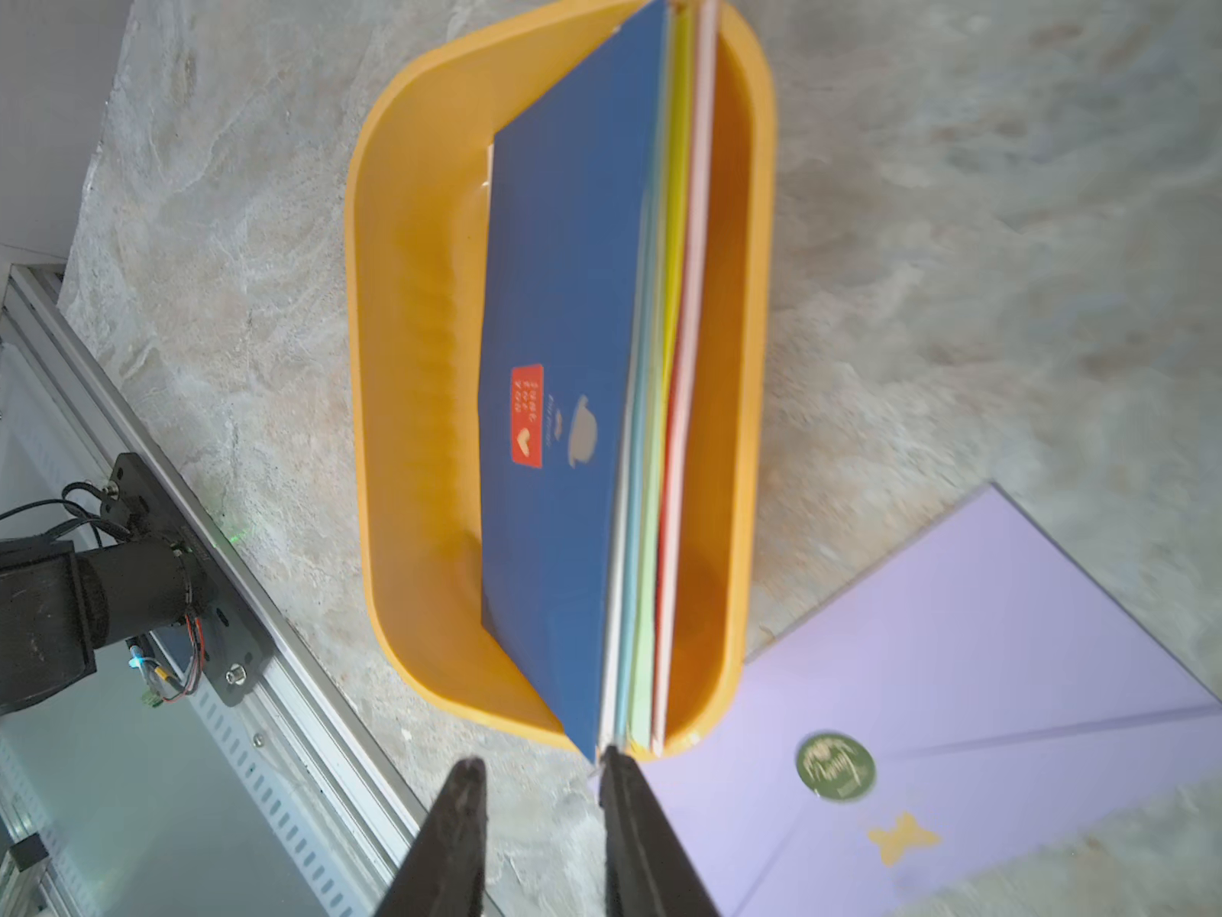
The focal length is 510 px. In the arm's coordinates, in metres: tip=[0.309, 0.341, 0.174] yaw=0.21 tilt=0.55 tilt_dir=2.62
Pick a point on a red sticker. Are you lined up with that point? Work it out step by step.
Red sticker: pixel (530, 374)
Going straight down, the gripper lands at: (641, 633)
Offset right in the picture: about -0.060 m
Offset up in the picture: about 0.080 m
Picture right, in the arm's axes = (cos(yaw), sin(yaw)) = (cos(0.21), sin(0.21)) = (0.978, 0.208)
Picture up, in the arm's axes = (-sin(yaw), cos(yaw)) = (-0.208, 0.978)
Move = offset right * picture right + offset up * picture up = -0.060 * (0.978, 0.208) + 0.080 * (-0.208, 0.978) = (-0.075, 0.066) m
Goal = tip + move = (0.309, 0.341) + (-0.075, 0.066) = (0.234, 0.407) m
Length of the move = sqrt((-0.075)^2 + 0.066^2) = 0.100 m
Lined up (within 0.02 m)? 0.100 >= 0.02, so no
